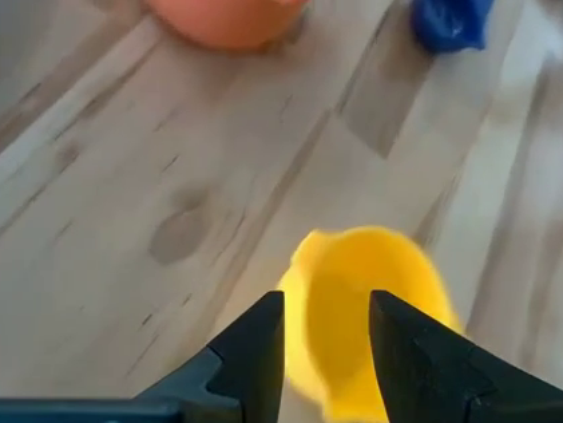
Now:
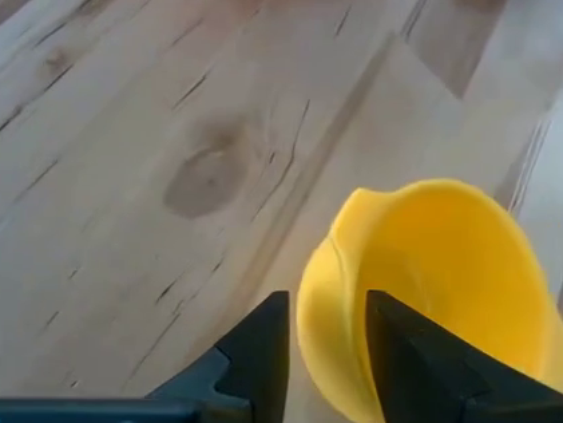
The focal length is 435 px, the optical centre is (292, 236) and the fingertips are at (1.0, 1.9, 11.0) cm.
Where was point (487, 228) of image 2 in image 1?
[406, 265]
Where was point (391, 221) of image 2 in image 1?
[334, 258]
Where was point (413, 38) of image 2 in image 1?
[345, 112]
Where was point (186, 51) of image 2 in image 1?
[164, 137]
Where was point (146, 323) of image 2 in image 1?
[131, 345]
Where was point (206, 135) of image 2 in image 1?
[179, 201]
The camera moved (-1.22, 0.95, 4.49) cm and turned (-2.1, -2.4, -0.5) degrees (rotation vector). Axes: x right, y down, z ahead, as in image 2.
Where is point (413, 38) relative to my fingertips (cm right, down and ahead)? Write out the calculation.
In image 1: (345, 112)
Lens distortion: small
With the camera's turn undone = (345, 112) rotated by (2.1, 2.4, 0.5) degrees = (365, 94)
Disparity in y = 94 - 38 = 56 px
Pixels from centre = 94 - 236 = -142 px
Depth = (focal length * move down - pixels from centre * move ahead) / disparity = (435 * 0.95 - (-142) * 4.49) / 56 = (413.25 - (-637.58)) / 56 = 1050.83 / 56 = 18.8 cm
Right of the camera ≈ 5.3 cm
Down from the camera ≈ -8.7 cm
Offset = (right, down, depth) - fingertips = (5.3, -8.7, 18.8) - (1.0, 1.9, 11.0) = (4.3, -10.6, 7.8) cm
If I closed now, would that point be between the fingertips? no
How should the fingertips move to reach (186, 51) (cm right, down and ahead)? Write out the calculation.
In image 1: (164, 137)
Lens distortion: small
With the camera's turn undone = (164, 137) rotated by (2.1, 2.4, 0.5) degrees = (183, 120)
Disparity in y = 120 - 51 = 69 px
Pixels from centre = 120 - 236 = -116 px
Depth = (focal length * move down - pixels from centre * move ahead) / disparity = (435 * 0.95 - (-116) * 4.49) / 69 = (413.25 - (-520.84)) / 69 = 934.09 / 69 = 13.5 cm
Right of the camera = (x - centre x) * depth / focal length = (186 - 292) * 13.5 / 435 = -3.3 cm
Down from the camera = (y - centre y) * depth / focal length = (51 - 236) * 13.5 / 435 = -5.7 cm
Offset = (right, down, depth) - fingertips = (-3.3, -5.7, 13.5) - (1.0, 1.9, 11.0) = (-4.3, -7.6, 2.5) cm
If I closed now, would that point be between the fingertips? no
